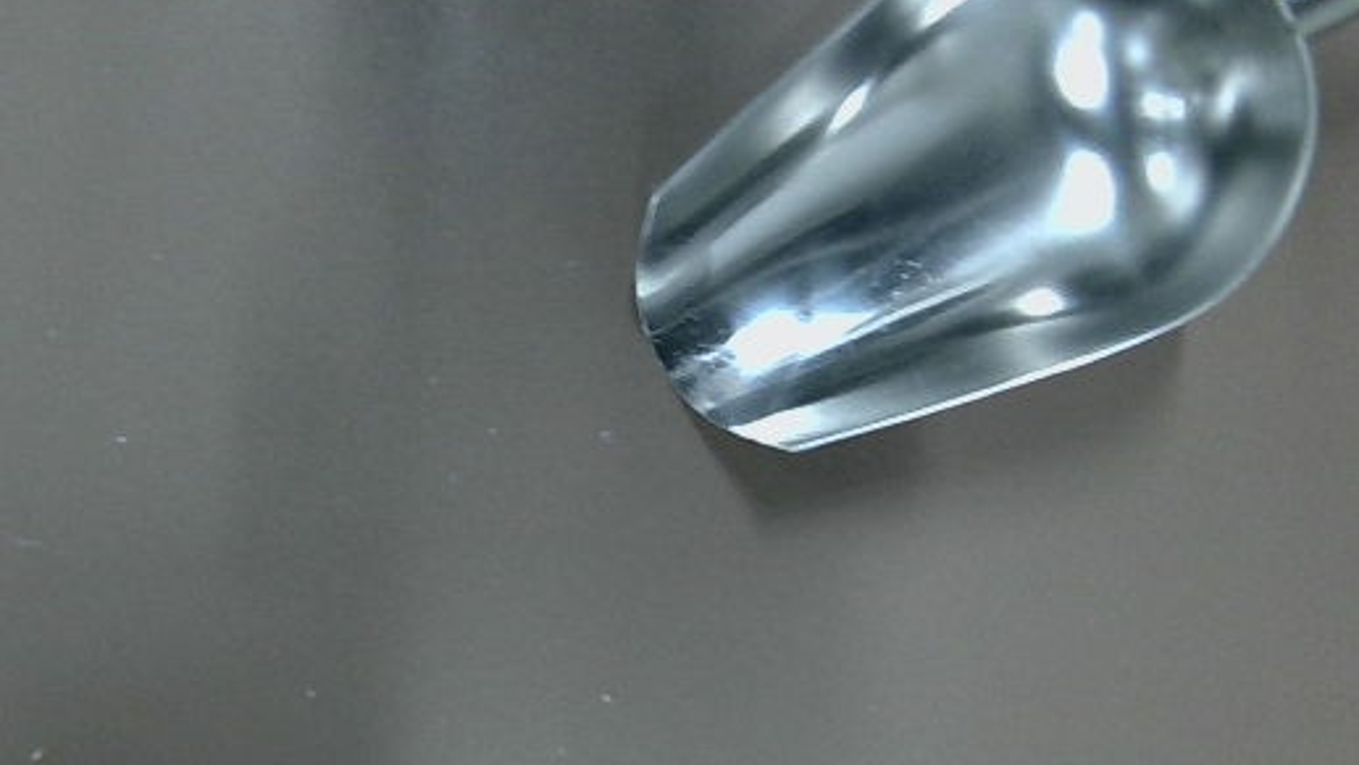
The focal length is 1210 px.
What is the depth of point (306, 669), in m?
0.290
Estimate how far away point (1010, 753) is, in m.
0.299
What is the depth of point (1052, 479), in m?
0.302
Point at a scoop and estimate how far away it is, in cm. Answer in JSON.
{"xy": [1047, 153], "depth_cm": 28.4}
